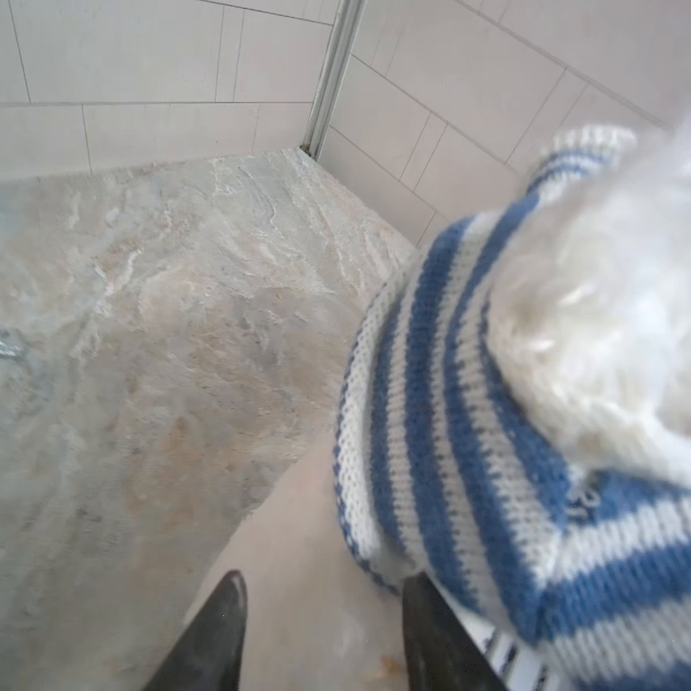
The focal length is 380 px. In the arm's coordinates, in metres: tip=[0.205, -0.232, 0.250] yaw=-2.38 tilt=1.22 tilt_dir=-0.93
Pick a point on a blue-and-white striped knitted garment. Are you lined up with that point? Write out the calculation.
Blue-and-white striped knitted garment: at (661, 586)
Where the gripper would land if lowered straight down: (206, 689)
Offset right in the image ~ 0.044 m
Offset up in the image ~ -0.007 m (measured in the arm's xy plane; from this camera angle, the point appears above the landing spot)
Image right, in the arm's axes = (cos(yaw), sin(yaw)) = (cos(-2.38), sin(-2.38)) = (-0.724, -0.690)
Image up, in the arm's axes = (-sin(yaw), cos(yaw)) = (0.690, -0.724)
Move = offset right * image right + offset up * image up = 0.044 * (-0.724, -0.690) + (-0.007) * (0.690, -0.724) = (-0.037, -0.025) m
New position = tip + move = (0.205, -0.232) + (-0.037, -0.025) = (0.168, -0.257) m
Length of the move = sqrt((-0.037)**2 + (-0.025)**2) = 0.045 m
Lined up (within 0.02 m)? 0.045 >= 0.02, so no
